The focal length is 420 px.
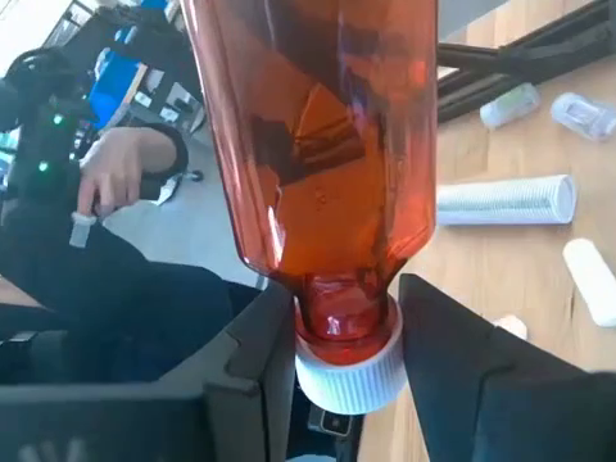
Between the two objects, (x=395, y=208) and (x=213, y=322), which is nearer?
(x=395, y=208)

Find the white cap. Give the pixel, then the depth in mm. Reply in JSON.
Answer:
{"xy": [344, 376], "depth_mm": 93}

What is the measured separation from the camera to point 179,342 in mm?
497

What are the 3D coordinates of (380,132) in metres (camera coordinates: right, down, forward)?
(0.013, -0.017, 0.073)

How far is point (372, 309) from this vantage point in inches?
3.55

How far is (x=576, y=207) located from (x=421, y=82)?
42.9 centimetres

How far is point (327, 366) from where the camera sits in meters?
0.093

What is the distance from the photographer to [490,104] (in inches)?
21.35

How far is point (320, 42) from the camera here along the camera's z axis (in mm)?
65

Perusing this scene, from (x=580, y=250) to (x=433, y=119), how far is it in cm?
37.9

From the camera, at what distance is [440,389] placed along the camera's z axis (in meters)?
0.077

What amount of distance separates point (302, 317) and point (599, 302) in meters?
0.359

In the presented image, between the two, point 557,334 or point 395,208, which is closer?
point 395,208

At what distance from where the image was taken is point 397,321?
3.87 inches

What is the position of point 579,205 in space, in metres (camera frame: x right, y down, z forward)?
(0.272, -0.025, 0.420)

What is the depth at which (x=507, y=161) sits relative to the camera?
1.668 feet

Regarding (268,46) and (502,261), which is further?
(502,261)
